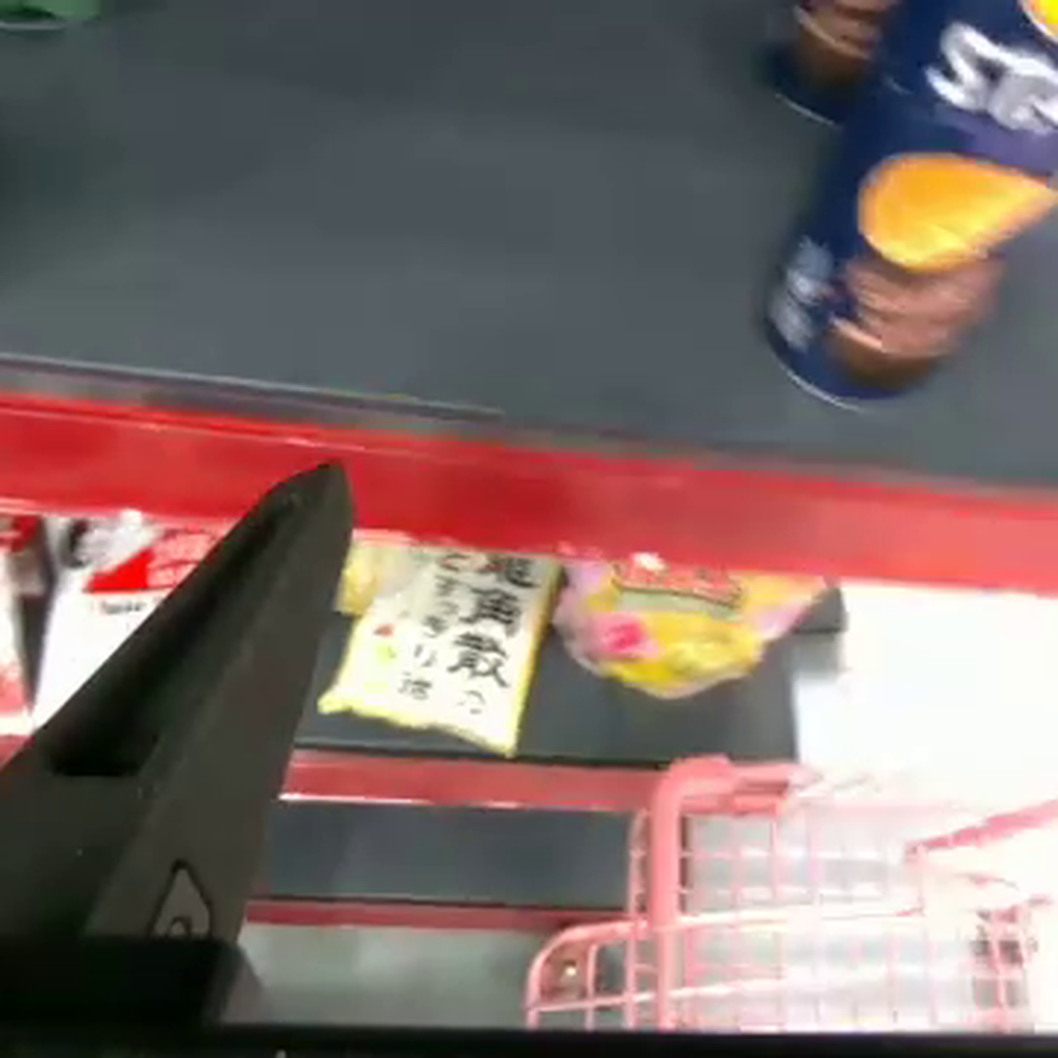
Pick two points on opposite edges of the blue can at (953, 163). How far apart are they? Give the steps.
Real span ≈ 5.8 cm
Edges: (856, 100), (1038, 219)
Apparent span = √((1038 − 856)² + (219 − 100)²) = 217 px
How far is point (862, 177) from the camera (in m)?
0.260
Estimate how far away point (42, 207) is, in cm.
30.4
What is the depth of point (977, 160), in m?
0.240
